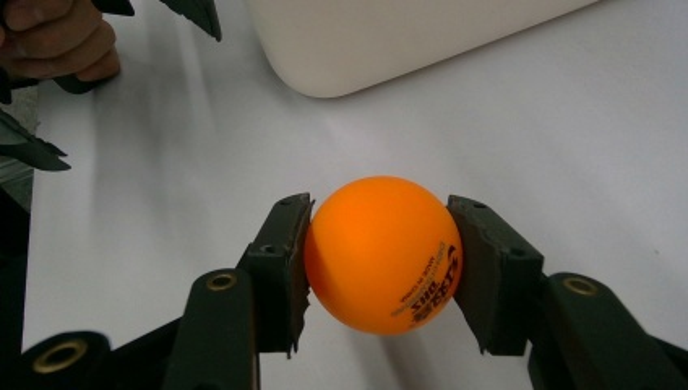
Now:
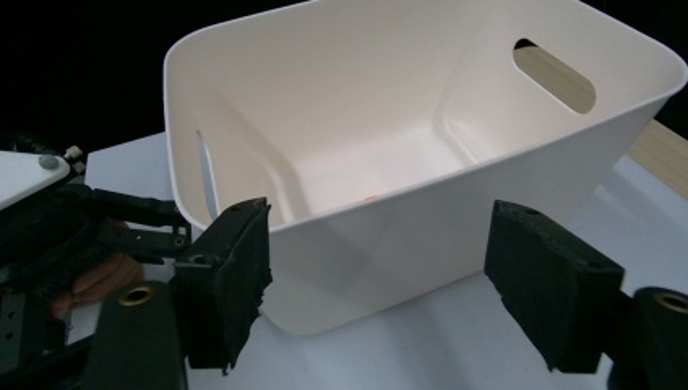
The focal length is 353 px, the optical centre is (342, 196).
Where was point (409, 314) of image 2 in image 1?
[462, 76]
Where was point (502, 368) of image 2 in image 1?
[592, 120]
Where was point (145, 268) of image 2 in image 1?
[122, 62]
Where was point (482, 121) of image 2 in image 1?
out of view
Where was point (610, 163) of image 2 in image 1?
out of view
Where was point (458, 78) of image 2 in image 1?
out of view
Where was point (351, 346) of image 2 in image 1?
[388, 113]
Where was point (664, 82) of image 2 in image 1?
out of view
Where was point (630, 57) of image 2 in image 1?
out of view
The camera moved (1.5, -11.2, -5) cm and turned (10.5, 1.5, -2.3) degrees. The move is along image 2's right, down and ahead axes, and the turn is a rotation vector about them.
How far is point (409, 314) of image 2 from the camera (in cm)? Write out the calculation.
Same point in image 1: (462, 76)
Lens distortion: small
Corrected for the turn = (462, 76) rotated by (-10.5, -1.5, 2.3) degrees = (450, 150)
Shift in y = 150 - 314 = -164 px
Pixels from centre = 150 - 196 = -46 px
Depth = (focal length * move down - pixels from centre * move ahead) / shift = (353 * (-11.2) - (-46) * (-5)) / (-164) = (-3953.6 - 230) / (-164) = -4183.6 / (-164) = 25.5 cm
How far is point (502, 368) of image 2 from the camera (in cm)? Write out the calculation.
Same point in image 1: (592, 120)
Lens distortion: small
Corrected for the turn = (592, 120) rotated by (-10.5, -1.5, 2.3) degrees = (575, 196)
Shift in y = 196 - 368 = -172 px
Pixels from centre = 196 - 196 = 0 px
Depth = (focal length * move down - pixels from centre * move ahead) / shift = (353 * (-11.2) - 0 * (-5)) / (-172) = (-3953.6 - 0) / (-172) = -3953.6 / (-172) = 23.0 cm
